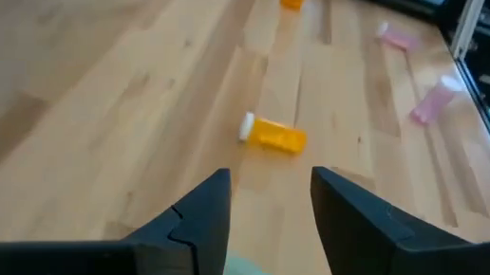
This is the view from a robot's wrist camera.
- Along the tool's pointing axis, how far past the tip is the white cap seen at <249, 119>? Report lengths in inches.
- 7.1 in ahead.
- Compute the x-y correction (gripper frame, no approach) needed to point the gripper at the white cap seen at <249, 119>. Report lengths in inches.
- The alignment correction needed for the white cap seen at <249, 119> in the end effector's frame is 0.2 in left and 1.5 in down.
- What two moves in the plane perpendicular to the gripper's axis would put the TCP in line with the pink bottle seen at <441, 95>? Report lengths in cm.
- To center the pink bottle seen at <441, 95> on the tool axis, the gripper moves 22.3 cm right and 3.1 cm down.
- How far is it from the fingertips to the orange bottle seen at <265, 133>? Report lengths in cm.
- 18.3 cm in a straight line.
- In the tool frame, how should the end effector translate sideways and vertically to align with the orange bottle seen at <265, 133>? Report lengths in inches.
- Move the gripper 0.4 in right and 1.9 in down.
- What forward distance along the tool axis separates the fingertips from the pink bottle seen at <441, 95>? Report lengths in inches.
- Looks like 10.1 in.
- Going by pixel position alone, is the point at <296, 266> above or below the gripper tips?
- In the photo, the point at <296, 266> is below the gripper tips.
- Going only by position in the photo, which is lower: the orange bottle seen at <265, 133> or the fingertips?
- The fingertips are lower in the photo.
